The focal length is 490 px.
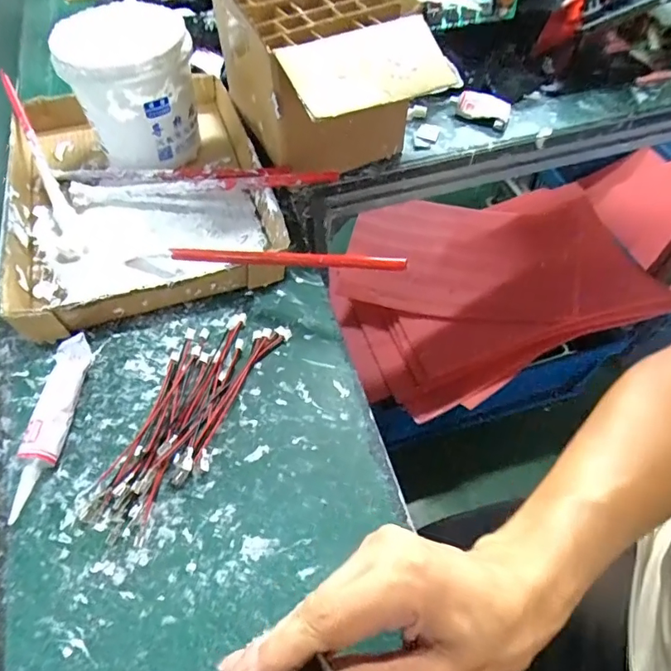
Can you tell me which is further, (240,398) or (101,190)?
(101,190)

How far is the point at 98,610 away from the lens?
300mm

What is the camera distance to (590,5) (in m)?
0.55

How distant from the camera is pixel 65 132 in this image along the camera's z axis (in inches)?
22.28

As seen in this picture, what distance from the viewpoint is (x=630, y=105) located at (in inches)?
22.27

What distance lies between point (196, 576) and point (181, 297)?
0.22 meters

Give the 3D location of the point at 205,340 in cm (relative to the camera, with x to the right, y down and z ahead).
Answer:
(-10.8, 0.4, 40.7)

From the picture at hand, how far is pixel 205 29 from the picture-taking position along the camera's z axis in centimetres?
61.8

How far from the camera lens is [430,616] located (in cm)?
20.7

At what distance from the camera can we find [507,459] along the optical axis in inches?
45.30

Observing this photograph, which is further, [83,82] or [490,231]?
[490,231]

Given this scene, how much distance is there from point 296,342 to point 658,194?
130.2 cm

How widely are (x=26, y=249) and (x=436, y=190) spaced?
437mm

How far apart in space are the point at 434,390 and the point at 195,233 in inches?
21.61

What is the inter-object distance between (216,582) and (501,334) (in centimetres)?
71.7

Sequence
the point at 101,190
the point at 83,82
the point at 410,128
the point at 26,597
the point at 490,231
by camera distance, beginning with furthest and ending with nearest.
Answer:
1. the point at 490,231
2. the point at 410,128
3. the point at 101,190
4. the point at 83,82
5. the point at 26,597

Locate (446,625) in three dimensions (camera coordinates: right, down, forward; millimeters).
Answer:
(46, 121, 208)

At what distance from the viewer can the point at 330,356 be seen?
1.317ft

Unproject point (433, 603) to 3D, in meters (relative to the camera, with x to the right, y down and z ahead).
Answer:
(0.041, 0.112, 0.208)

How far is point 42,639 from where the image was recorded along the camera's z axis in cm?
29.2

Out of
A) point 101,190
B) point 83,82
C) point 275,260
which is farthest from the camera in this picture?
point 101,190

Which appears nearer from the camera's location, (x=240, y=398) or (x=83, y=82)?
(x=240, y=398)

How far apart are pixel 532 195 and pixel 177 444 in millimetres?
994
